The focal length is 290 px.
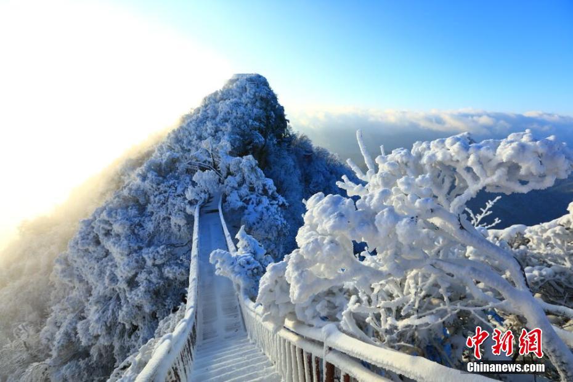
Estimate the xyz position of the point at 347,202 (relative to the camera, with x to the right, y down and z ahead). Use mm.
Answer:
(463, 87, 2242)

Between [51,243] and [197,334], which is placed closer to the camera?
[197,334]

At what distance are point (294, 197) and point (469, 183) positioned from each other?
22909 mm

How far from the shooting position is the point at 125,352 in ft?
46.8

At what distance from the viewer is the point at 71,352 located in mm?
15906

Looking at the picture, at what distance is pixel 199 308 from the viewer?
27.9ft

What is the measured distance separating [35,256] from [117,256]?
1677 cm

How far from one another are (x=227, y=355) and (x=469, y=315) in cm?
421

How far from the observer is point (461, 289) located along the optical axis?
9.00 ft

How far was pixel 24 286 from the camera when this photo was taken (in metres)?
23.1

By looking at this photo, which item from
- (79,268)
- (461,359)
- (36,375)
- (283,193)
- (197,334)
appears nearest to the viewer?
(461,359)

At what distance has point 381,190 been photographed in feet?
7.47

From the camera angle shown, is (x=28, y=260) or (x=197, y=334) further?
(x=28, y=260)

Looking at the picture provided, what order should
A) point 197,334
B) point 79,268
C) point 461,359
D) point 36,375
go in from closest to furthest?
point 461,359 < point 197,334 < point 36,375 < point 79,268

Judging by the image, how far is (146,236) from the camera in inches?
645

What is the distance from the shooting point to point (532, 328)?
77.3 inches

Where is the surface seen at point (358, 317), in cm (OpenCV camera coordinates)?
(75, 131, 305)

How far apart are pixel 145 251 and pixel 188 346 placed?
11668mm

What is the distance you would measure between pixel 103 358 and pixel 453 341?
1764 centimetres

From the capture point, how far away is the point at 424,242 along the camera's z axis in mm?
2021

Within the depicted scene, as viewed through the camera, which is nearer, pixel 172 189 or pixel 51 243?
pixel 172 189

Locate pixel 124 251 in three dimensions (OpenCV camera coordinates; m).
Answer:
(-8.51, 3.18, 15.42)

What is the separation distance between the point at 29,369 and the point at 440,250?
65.9ft
